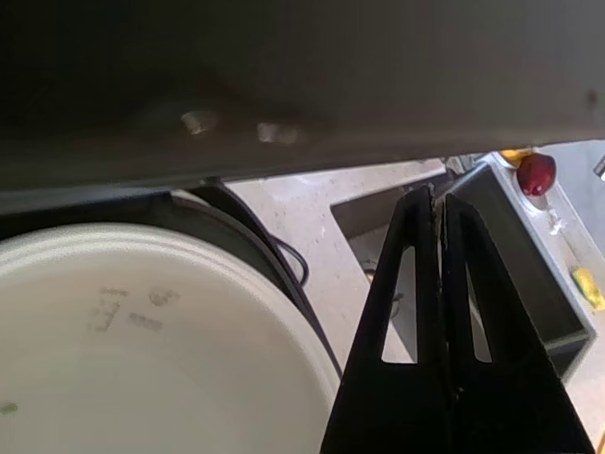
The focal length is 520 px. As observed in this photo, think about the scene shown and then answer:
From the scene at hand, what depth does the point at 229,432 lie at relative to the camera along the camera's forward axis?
0.342 metres

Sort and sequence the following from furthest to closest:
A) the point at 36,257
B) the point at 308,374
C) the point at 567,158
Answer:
the point at 567,158, the point at 308,374, the point at 36,257

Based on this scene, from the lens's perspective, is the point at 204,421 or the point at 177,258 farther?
the point at 204,421

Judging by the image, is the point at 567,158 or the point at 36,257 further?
the point at 567,158

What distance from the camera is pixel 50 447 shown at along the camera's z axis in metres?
0.312

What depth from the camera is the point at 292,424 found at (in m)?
0.327

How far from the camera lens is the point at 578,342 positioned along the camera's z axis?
0.849m

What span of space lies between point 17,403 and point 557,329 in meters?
0.846

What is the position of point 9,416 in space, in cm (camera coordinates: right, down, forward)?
(-15.3, 10.0, 30.0)

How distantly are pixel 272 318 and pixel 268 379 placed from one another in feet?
0.145

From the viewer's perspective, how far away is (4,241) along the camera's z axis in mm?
236

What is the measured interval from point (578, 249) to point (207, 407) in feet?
2.918

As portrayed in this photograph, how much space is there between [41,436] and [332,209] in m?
0.414

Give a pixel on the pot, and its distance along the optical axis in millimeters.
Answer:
(65, 347), 313 millimeters

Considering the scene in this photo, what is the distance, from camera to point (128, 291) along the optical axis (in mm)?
299

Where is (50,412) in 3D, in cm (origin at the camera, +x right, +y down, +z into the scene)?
(-13.9, 10.4, 31.5)

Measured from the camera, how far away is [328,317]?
56.8 cm

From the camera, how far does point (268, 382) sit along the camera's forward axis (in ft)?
1.108

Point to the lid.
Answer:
[344, 51]
